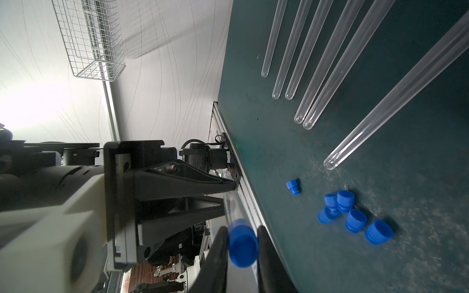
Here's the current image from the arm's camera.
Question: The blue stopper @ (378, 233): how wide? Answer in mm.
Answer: approx. 22 millimeters

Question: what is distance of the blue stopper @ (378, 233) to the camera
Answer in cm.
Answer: approx. 14.5 centimeters

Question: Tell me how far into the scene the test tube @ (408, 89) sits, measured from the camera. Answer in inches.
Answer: approx. 5.5 inches

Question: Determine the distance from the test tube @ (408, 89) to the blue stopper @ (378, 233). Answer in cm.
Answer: approx. 11.9 centimeters

